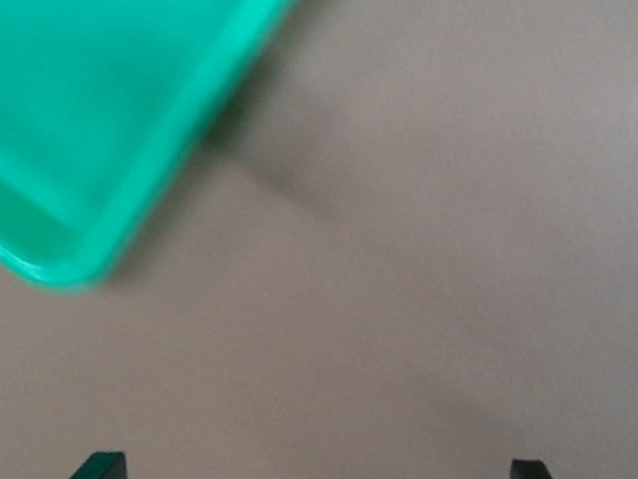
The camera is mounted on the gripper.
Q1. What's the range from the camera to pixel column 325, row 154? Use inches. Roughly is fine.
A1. 11in

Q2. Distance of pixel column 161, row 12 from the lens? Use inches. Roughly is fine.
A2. 11in

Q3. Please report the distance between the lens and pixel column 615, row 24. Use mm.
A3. 244mm

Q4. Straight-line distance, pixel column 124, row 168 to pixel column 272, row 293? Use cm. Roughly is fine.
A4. 9cm

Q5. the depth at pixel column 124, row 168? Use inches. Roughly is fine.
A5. 11in

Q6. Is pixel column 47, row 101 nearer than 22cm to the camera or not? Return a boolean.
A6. False

